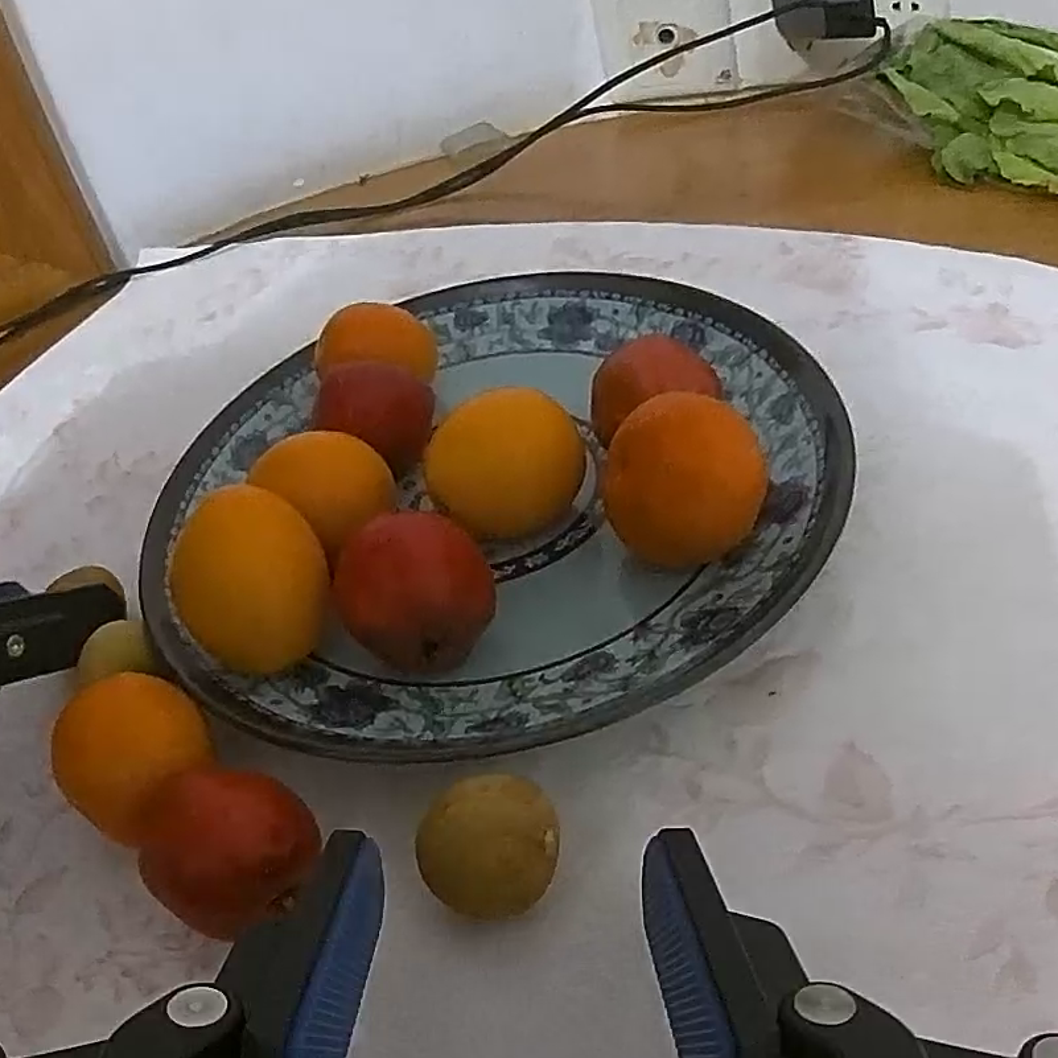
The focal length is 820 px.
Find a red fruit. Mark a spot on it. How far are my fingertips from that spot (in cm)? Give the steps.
Where the fingertips would meet: at (525, 867), depth: about 12.9 cm
Red fruit: at (416, 581), depth: about 14.7 cm
Forward = object depth - fingertip depth = 14.7 - 12.9 = 1.8 cm
Right of the fingertips: about -2.0 cm
Down from the fingertips: about -4.8 cm
Distance = sqrt(forward^2 + right^2 + down^2) = sqrt(1.8^2 + (-2.0)^2 + (-4.8)^2) = 5.5 cm
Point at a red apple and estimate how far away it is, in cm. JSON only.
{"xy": [379, 402], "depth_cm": 19.3}
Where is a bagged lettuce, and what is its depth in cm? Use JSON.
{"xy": [1017, 105], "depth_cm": 28.2}
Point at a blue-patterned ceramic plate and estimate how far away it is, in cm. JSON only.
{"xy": [592, 634], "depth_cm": 16.5}
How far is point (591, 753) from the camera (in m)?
0.154
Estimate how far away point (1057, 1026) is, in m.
0.101
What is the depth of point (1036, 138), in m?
0.284
